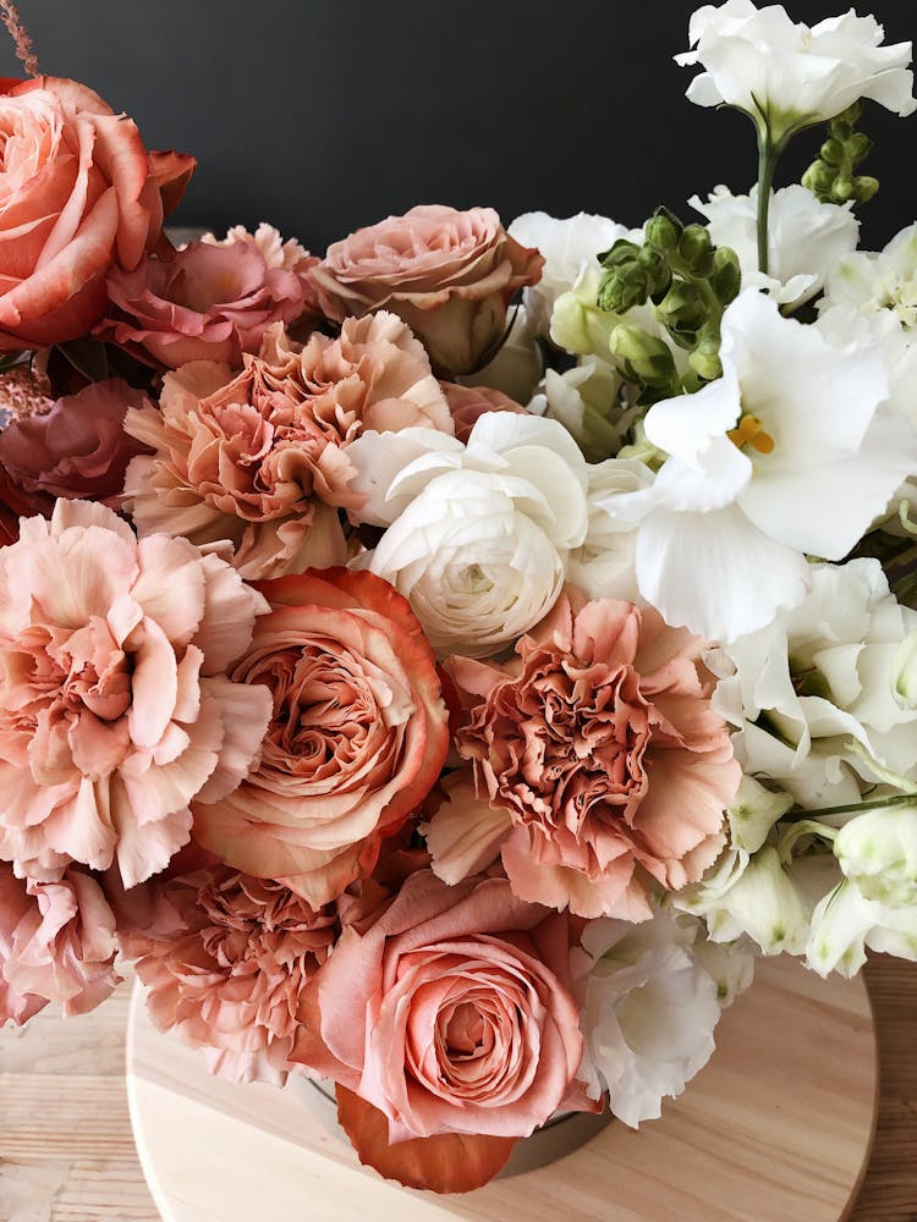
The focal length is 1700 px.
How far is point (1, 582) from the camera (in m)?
0.36
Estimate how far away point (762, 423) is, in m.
0.38
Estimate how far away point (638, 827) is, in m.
0.39
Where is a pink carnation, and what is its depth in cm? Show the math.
Position in the image: (589, 764)
Edge pixels: (541, 901), (646, 610)
Size in the image = √((646 - 541)² + (901 - 610)²) = 309 px
Actual size ≈ 7.0 cm
Distance = focal length · actual size / size in the image = 1700 · 7.0 / 309 = 38.5 cm
